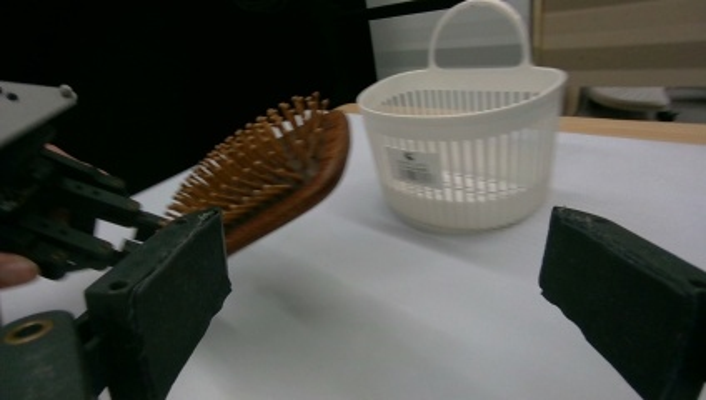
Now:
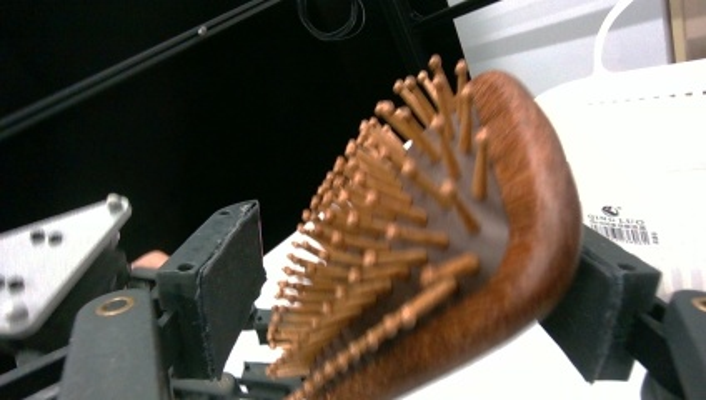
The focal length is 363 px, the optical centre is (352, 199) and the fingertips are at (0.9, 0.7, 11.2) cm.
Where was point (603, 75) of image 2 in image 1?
[434, 70]
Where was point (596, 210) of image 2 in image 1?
[401, 157]
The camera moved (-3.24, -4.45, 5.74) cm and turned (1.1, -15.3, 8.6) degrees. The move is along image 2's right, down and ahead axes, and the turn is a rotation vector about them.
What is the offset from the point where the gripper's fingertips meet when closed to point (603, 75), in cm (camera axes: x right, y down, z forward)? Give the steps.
Same point in image 1: (434, 70)
Lens distortion: small
Without the rotation = (434, 70) rotated by (-1.1, 15.3, -8.6) degrees = (521, 46)
Shift in x = 521 - 603 = -82 px
Pixels from centre = 521 - 352 = 169 px
Depth = (focal length · move right - pixels from centre · move ahead) / shift = (363 · (-3.24) - 169 · 5.74) / (-82) = (-1176.12 - 970.06) / (-82) = -2146.18 / (-82) = 26.2 cm
Right of the camera ≈ 18.4 cm
Down from the camera ≈ -9.0 cm
Offset = (right, down, depth) - fingertips = (18.4, -9.0, 26.2) - (0.9, 0.7, 11.2) = (17.5, -9.7, 15.0) cm
Between the fingers? no
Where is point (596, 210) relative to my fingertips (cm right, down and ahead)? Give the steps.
Same point in image 1: (401, 157)
Lens distortion: small
Without the rotation = (401, 157) rotated by (-1.1, 15.3, -8.6) degrees = (498, 146)
Shift in x = 498 - 596 = -98 px
Pixels from centre = 498 - 352 = 146 px
Depth = (focal length · move right - pixels from centre · move ahead) / shift = (363 · (-3.24) - 146 · 5.74) / (-98) = (-1176.12 - 838.04) / (-98) = -2014.16 / (-98) = 20.6 cm
Right of the camera ≈ 14.0 cm
Down from the camera ≈ 0.6 cm
Offset = (right, down, depth) - fingertips = (14.0, 0.6, 20.6) - (0.9, 0.7, 11.2) = (13.1, -0.1, 9.4) cm
Between the fingers? no
